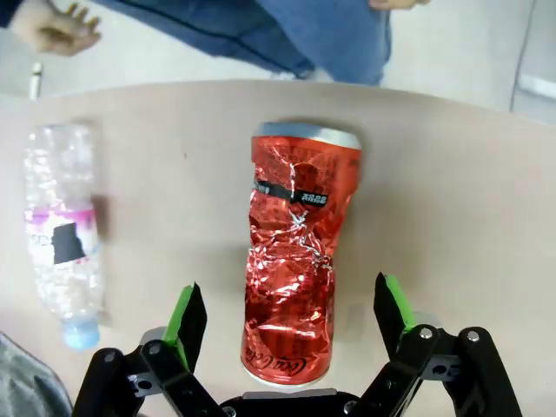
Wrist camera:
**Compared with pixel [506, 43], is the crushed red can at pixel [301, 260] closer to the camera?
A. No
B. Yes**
B.

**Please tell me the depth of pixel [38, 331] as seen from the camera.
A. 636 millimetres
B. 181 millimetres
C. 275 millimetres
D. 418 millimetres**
C.

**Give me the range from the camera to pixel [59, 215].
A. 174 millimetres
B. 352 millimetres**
A.

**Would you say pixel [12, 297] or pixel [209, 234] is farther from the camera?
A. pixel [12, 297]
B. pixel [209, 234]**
A.

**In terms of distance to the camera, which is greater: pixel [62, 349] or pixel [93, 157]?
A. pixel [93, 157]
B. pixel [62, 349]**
B.

